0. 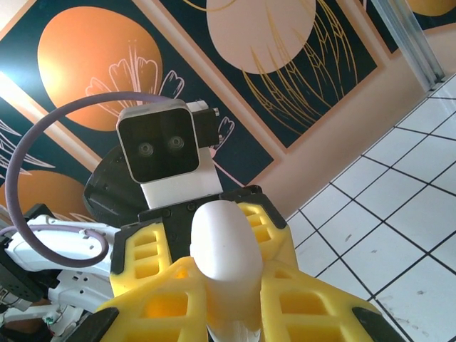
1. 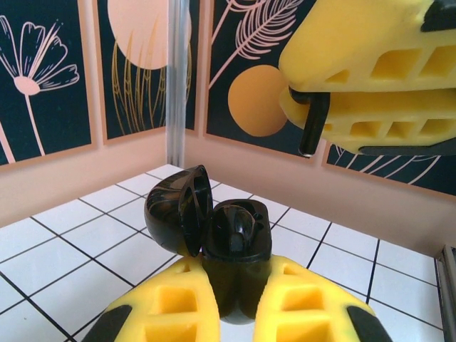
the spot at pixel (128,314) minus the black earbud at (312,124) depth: -1.3 inches
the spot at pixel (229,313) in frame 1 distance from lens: 3.3 inches
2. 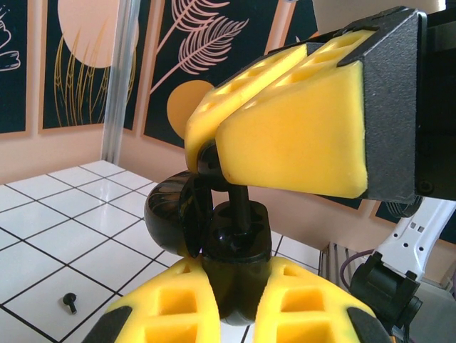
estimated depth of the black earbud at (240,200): 3.3 inches
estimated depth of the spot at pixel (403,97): 3.1 inches
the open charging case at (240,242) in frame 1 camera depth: 3.1 inches
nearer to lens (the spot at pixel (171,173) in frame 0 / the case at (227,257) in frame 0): the case at (227,257) in frame 0
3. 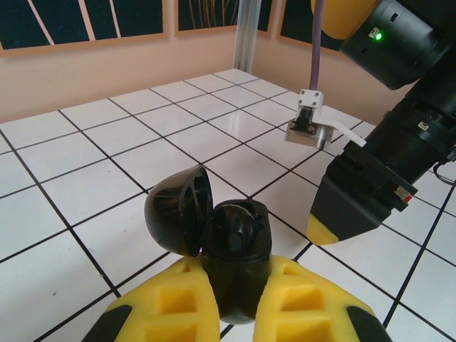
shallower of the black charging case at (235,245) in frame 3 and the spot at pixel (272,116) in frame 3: the black charging case at (235,245) in frame 3
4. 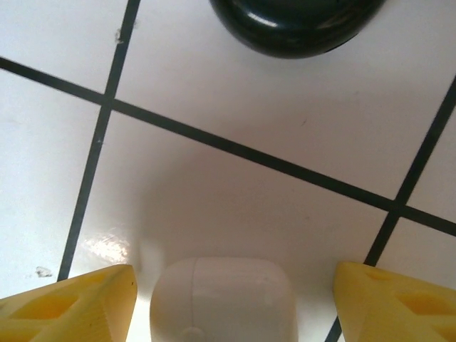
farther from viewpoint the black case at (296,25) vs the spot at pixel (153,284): the spot at pixel (153,284)
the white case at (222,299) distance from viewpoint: 3.3 inches
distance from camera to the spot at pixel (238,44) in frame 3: 32.2 inches
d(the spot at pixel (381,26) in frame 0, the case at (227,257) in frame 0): 31.7 inches
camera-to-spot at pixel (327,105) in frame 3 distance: 28.8 inches
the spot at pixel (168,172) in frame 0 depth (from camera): 6.6 inches
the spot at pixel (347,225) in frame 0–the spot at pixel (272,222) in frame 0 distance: 18.6 inches
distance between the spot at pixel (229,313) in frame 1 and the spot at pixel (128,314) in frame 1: 1.3 inches
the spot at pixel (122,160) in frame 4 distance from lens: 3.8 inches
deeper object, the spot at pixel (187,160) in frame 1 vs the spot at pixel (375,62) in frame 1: the spot at pixel (187,160) in frame 1
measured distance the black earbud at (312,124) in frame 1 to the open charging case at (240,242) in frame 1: 1.9 inches
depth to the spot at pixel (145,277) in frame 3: 11.0 inches
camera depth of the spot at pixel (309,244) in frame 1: 21.8 inches
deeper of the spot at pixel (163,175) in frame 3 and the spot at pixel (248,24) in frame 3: the spot at pixel (248,24) in frame 3
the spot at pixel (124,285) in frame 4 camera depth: 3.4 inches
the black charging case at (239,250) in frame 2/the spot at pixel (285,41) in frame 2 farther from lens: the spot at pixel (285,41) in frame 2
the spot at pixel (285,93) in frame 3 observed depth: 27.9 inches
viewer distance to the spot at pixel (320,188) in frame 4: 3.5 inches
